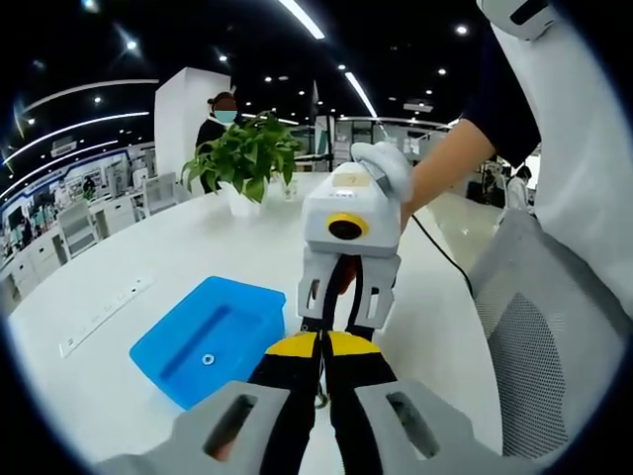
Prompt: Is point 405,216 farther from the camera than point 348,346, or is it the other way around?
[A] point 405,216
[B] point 348,346
Response: A

Prompt: How far off is point 462,145 from whoever took this picture?
[A] 7.8 inches
[B] 12.1 inches
Response: A

Prompt: Checking: how far is point 444,312 from my camera right now?
[A] 17.7 inches
[B] 10.0 inches
Response: B

